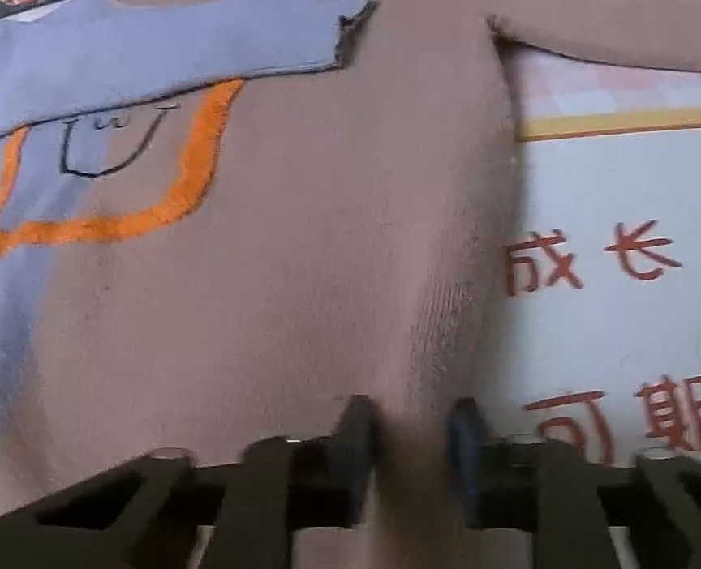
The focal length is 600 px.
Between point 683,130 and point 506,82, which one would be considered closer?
point 683,130

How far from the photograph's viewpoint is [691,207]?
19.7cm

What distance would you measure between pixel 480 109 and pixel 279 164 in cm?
8.4

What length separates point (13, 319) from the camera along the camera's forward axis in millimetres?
216

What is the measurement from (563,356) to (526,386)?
0.01 meters

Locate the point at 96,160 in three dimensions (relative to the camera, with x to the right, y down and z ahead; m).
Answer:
(-0.123, -0.058, 0.270)

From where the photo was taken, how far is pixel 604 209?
0.672 feet

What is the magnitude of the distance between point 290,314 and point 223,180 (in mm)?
77

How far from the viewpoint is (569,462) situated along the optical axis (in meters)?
0.09

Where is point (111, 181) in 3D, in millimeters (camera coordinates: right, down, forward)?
(-108, -46, 256)

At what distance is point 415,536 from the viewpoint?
0.13 metres

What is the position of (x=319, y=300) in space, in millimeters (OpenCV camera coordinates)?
(-10, 5, 196)

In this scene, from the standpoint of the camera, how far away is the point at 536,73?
26.2 cm

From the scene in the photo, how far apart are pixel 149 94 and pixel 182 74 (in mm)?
20

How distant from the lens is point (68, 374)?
195 millimetres

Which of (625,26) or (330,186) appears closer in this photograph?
(330,186)

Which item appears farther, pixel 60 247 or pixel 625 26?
pixel 625 26

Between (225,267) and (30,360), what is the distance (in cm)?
8.3

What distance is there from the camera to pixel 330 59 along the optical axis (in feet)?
0.89

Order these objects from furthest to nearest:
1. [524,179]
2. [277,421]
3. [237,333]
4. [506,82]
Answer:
[506,82]
[524,179]
[237,333]
[277,421]

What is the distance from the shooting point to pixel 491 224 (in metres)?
0.20

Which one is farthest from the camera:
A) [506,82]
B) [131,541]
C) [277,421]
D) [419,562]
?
[506,82]

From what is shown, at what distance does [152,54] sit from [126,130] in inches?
2.47
